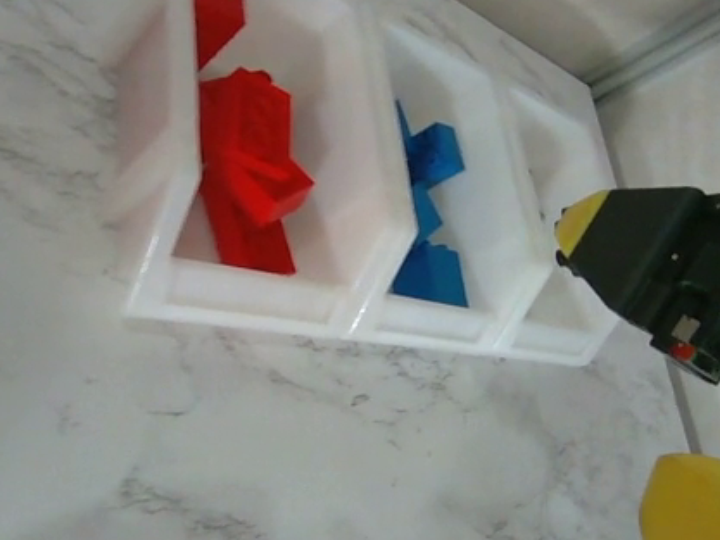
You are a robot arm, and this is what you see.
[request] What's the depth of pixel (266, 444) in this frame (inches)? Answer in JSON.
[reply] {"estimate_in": 12.9}
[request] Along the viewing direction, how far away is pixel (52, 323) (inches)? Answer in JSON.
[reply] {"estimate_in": 10.8}
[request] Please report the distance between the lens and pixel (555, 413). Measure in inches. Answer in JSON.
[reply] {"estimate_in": 20.3}
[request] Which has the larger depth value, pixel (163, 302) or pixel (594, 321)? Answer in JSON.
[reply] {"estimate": "pixel (594, 321)"}
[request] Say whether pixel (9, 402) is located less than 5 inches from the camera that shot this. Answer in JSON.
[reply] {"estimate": false}
